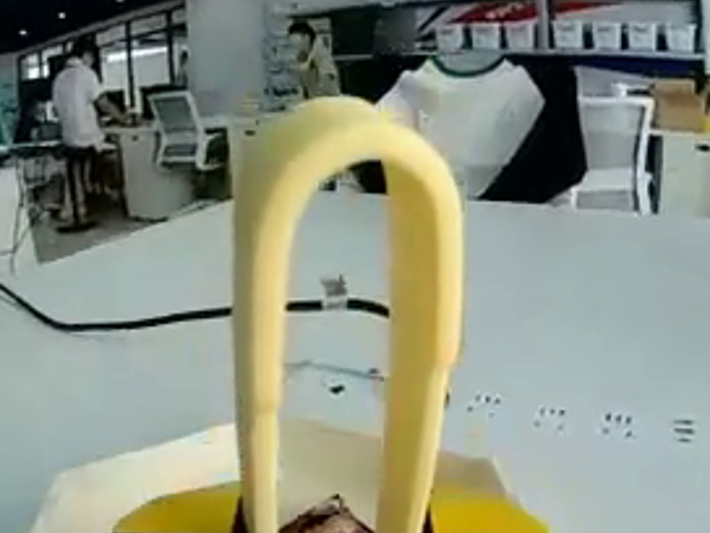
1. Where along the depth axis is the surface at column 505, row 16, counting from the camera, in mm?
4510 mm
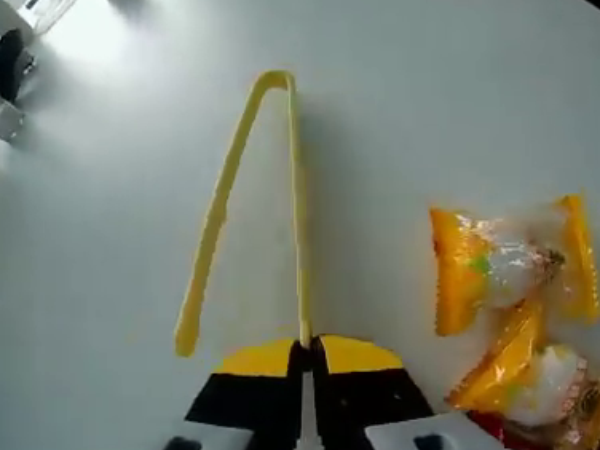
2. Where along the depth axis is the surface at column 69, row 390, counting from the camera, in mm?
164 mm
